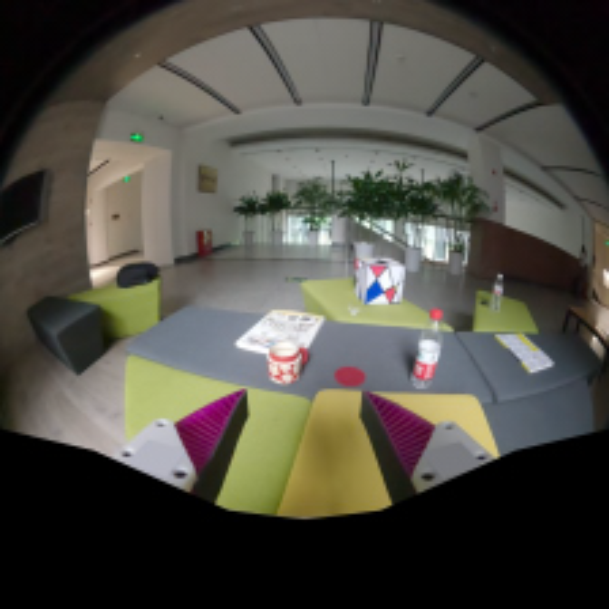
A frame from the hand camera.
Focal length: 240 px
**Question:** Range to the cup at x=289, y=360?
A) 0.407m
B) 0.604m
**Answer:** B) 0.604m

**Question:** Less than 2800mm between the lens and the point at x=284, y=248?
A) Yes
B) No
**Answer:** B) No

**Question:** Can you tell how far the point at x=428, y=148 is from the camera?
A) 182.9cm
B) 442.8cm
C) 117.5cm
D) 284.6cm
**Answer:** B) 442.8cm

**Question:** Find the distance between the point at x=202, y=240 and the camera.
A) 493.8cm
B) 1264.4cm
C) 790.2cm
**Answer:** A) 493.8cm

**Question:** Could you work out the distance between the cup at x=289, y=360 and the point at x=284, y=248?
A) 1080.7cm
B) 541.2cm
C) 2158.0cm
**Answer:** B) 541.2cm

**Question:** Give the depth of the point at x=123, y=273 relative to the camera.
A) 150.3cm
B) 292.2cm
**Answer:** A) 150.3cm

